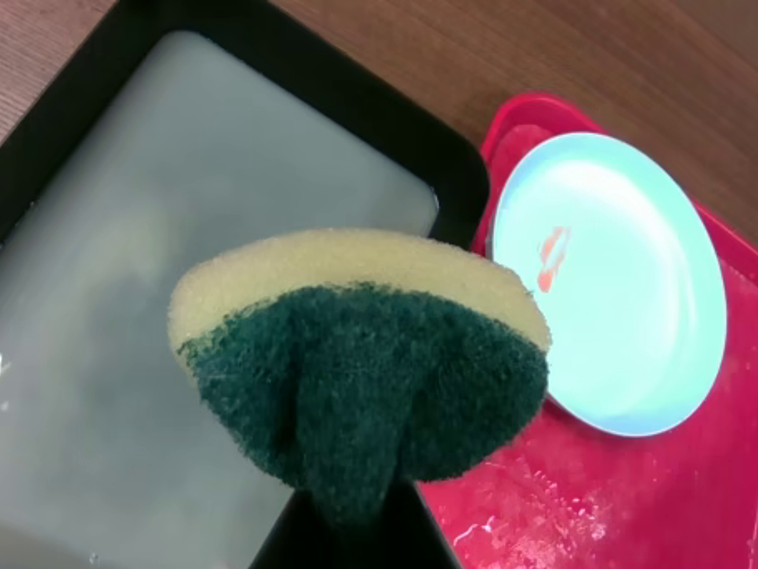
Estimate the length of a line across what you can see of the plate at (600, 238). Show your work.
True size ~ 18.7 cm
Edge pixels: (553, 138), (677, 425)
Size in the image = sqrt((677 - 553)**2 + (425 - 138)**2) = 313 px
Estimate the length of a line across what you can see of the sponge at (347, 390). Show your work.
True size ~ 4.7 cm
Edge pixels: (250, 457), (515, 277)
Size in the image = sqrt((515 - 250)**2 + (457 - 277)**2) = 320 px
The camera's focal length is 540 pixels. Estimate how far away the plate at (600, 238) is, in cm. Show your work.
Distance = focal length * true size / size in the image = 540 * 18.7 / 313 = 32.3 cm
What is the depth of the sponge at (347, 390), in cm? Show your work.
Distance = focal length * true size / size in the image = 540 * 4.7 / 320 = 7.9 cm
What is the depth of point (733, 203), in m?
0.408
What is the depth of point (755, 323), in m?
0.385
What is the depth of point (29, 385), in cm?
21.4
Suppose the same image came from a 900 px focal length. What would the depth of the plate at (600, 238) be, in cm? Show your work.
Distance = focal length * true size / size in the image = 900 * 18.7 / 313 = 53.8 cm
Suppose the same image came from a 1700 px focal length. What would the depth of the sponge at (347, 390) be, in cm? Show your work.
Distance = focal length * true size / size in the image = 1700 * 4.7 / 320 = 25.0 cm
